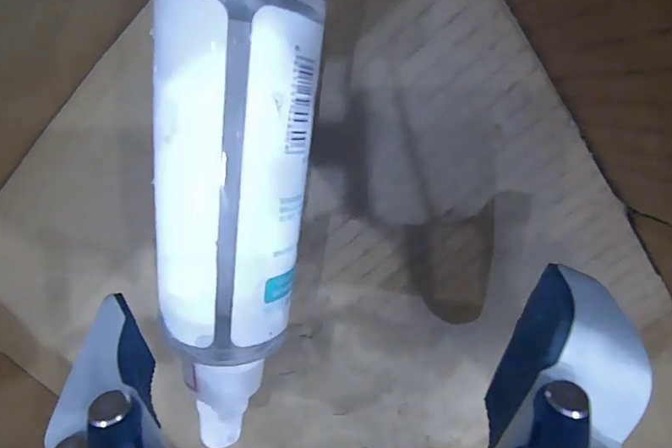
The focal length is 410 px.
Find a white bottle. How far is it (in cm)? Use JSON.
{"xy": [237, 37], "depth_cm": 7.9}
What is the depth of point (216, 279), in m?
0.099
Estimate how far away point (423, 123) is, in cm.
12.5
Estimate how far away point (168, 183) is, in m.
0.093
